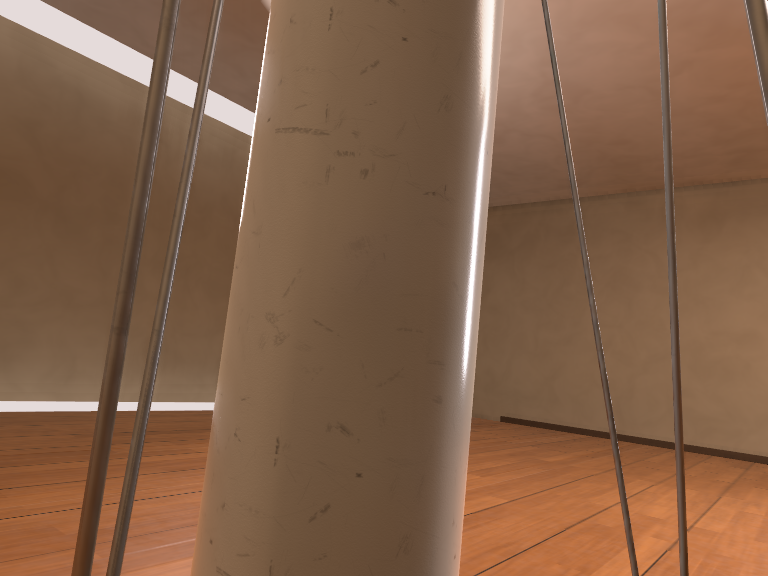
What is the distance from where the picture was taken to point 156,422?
4356mm

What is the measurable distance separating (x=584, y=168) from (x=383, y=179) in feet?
22.566

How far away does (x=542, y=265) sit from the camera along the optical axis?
7.706m

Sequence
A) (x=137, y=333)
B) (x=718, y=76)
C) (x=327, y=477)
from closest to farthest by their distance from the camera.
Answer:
(x=327, y=477)
(x=718, y=76)
(x=137, y=333)

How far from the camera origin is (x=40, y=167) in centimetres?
490.1

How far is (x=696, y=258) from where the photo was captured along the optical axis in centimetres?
653.7

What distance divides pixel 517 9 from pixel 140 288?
14.294ft

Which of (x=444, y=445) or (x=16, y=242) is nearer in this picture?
(x=444, y=445)

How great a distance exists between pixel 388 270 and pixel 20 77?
586.7cm

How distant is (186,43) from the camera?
15.341 ft

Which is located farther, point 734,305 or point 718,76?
point 734,305

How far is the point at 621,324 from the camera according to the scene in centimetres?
692.9

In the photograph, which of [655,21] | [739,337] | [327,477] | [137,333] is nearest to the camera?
[327,477]

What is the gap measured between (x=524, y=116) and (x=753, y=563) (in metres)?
4.214

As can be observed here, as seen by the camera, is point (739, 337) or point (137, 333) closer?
point (137, 333)

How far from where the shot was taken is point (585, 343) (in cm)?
716.1

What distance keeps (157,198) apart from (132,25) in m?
1.801

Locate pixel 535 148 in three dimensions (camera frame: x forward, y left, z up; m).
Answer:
(6.085, -1.690, 1.556)

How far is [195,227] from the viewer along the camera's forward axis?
20.130 feet

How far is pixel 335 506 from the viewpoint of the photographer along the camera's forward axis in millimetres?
195

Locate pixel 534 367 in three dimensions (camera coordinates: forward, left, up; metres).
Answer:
(7.526, -2.076, -1.097)

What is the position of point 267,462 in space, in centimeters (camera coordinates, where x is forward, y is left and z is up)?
(19.8, 4.2, -6.3)

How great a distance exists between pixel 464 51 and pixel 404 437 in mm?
158
